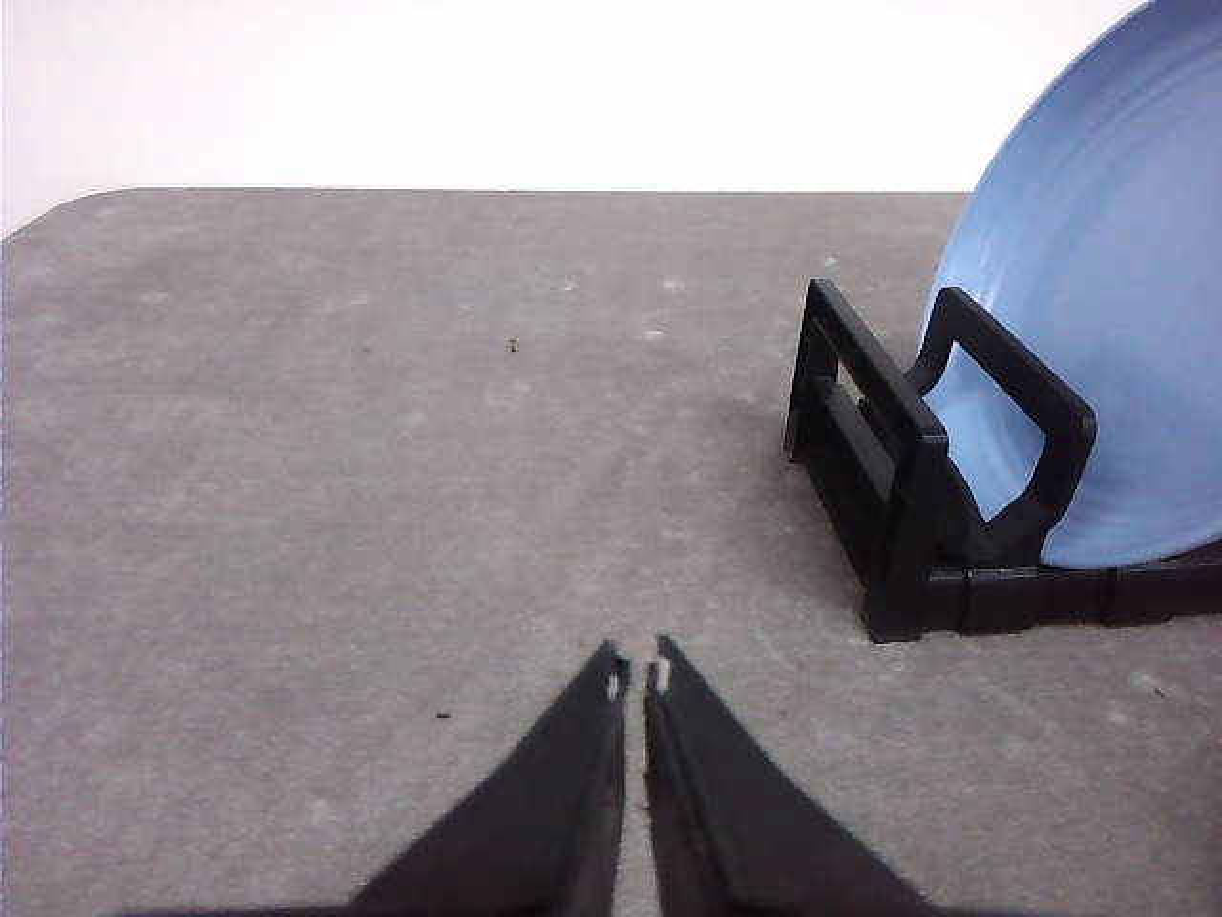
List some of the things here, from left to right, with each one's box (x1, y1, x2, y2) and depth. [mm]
1. black dish rack: [785, 279, 1222, 642], 261 mm
2. light blue plate: [928, 0, 1222, 567], 335 mm

